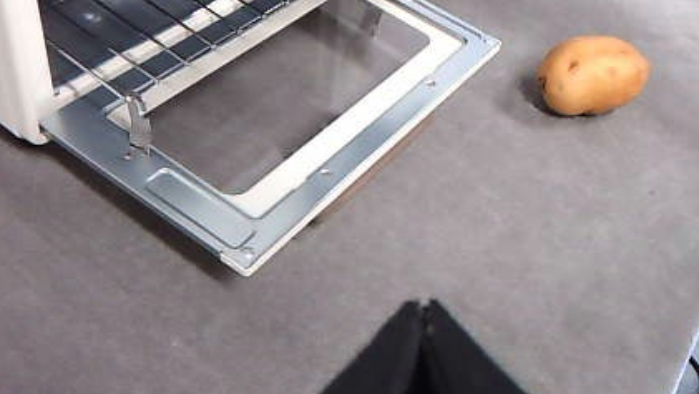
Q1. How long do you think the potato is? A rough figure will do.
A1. 4 inches

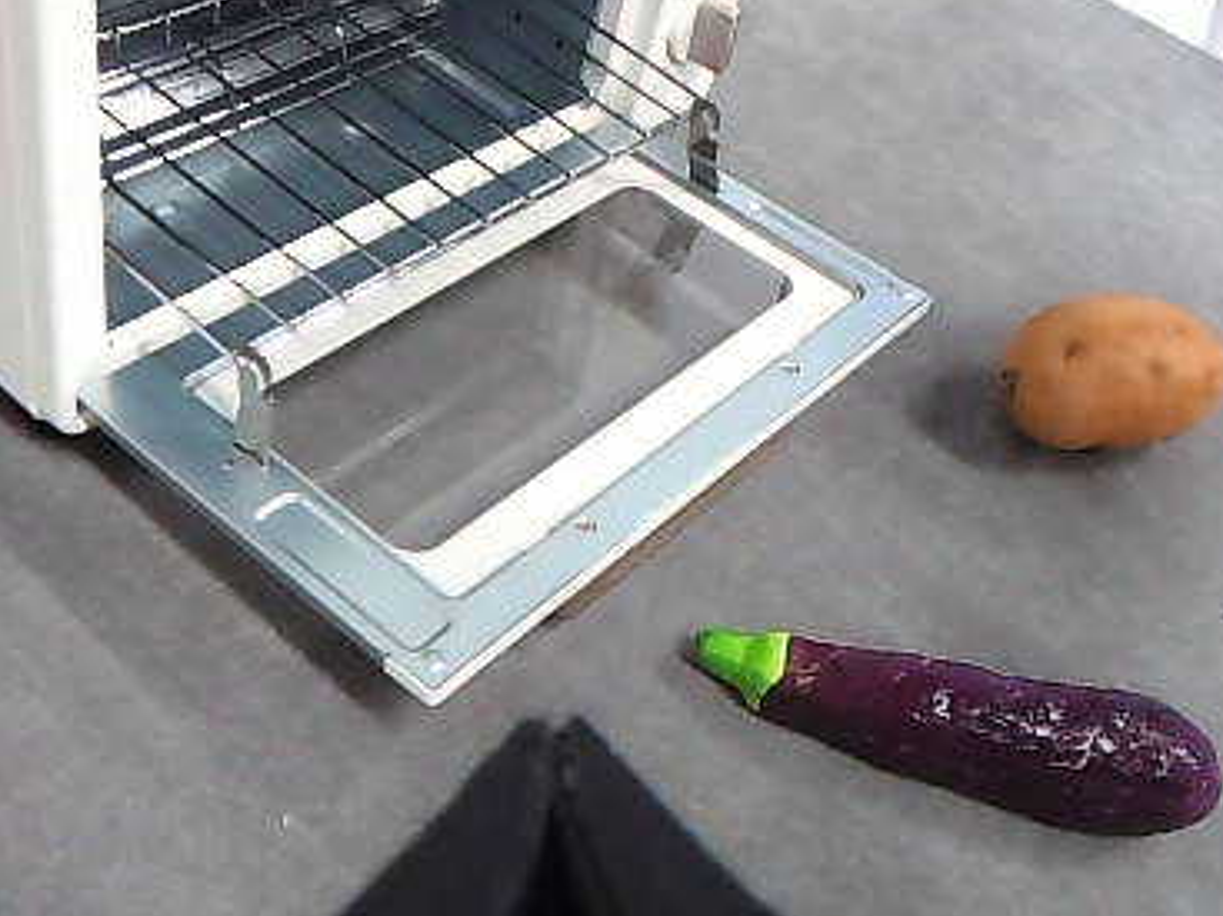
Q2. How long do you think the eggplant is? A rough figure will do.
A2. 6 inches

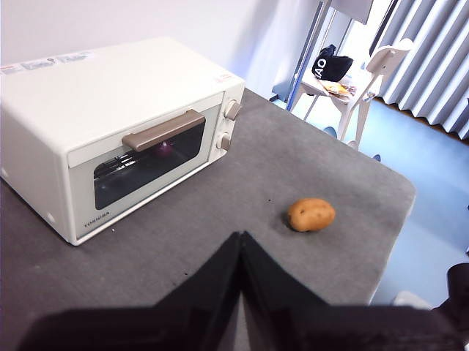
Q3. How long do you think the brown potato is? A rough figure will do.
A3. 4 inches

